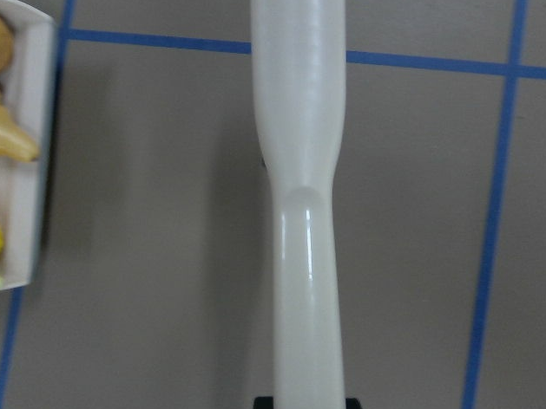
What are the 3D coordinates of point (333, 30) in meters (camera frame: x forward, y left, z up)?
(0.144, -0.022, 0.063)

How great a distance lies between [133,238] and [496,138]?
319mm

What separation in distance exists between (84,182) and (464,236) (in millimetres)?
330

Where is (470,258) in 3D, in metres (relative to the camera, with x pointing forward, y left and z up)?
(0.328, -0.161, -0.044)

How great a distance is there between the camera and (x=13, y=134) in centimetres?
31.7

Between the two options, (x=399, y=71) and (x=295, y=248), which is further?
(x=399, y=71)

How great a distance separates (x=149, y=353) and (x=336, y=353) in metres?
0.265

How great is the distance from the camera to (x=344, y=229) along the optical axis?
1.109 ft

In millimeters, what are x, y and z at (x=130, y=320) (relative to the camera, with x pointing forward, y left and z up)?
(350, 124, -101)

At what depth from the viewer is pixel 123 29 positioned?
0.363 meters

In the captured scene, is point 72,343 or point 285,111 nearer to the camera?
point 285,111

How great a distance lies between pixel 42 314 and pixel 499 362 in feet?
1.283

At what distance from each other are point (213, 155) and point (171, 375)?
7.62 inches

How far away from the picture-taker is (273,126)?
0.457 ft

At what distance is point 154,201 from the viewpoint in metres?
0.352

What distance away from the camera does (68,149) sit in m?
0.361

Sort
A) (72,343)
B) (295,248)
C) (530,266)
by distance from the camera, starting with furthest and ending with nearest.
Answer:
(72,343) > (530,266) > (295,248)

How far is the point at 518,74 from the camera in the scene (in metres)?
0.330

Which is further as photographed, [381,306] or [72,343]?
[72,343]

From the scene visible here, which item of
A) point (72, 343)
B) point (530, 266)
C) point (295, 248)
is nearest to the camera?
point (295, 248)

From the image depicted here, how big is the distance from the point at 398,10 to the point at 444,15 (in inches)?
1.48

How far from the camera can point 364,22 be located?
343 mm

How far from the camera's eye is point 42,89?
1.119 ft
